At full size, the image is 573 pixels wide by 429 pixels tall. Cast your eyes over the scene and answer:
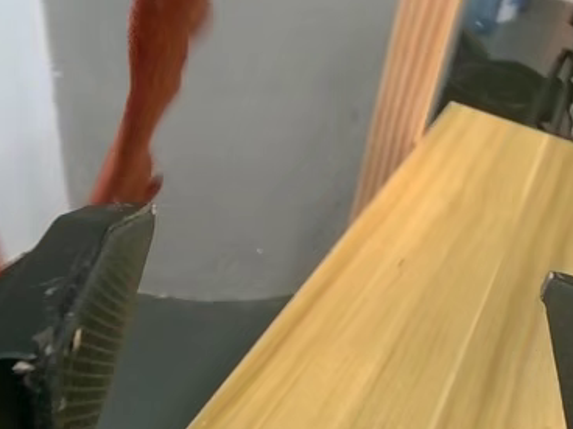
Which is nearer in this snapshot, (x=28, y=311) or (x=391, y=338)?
(x=28, y=311)

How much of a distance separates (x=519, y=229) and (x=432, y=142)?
5.45 inches

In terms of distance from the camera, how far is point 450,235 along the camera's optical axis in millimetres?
408

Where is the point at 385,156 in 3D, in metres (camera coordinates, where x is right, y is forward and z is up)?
(0.095, 0.583, 0.056)

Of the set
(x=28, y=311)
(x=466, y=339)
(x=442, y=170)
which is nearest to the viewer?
(x=28, y=311)

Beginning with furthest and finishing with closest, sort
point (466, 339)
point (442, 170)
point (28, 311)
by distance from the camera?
point (442, 170) → point (466, 339) → point (28, 311)

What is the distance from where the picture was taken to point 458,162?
1.622 ft

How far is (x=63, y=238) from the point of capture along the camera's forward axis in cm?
7.7

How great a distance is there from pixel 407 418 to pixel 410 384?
2.1cm

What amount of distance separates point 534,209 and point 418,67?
0.15 metres

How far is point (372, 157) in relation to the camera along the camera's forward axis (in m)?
0.60

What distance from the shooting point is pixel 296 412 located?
298 mm

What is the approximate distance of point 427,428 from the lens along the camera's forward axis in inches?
11.32

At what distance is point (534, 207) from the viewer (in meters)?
0.44

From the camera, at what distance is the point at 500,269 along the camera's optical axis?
37.9 cm

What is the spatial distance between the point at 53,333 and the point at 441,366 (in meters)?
0.28

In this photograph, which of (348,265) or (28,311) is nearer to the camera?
(28,311)

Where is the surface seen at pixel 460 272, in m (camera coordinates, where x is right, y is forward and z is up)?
(0.108, 0.376, -0.036)

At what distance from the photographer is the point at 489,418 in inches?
11.42

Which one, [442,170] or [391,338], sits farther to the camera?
[442,170]

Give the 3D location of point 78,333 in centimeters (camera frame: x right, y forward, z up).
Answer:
(-2.3, 6.8, -1.3)

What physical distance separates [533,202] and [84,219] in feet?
1.38

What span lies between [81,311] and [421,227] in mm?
366
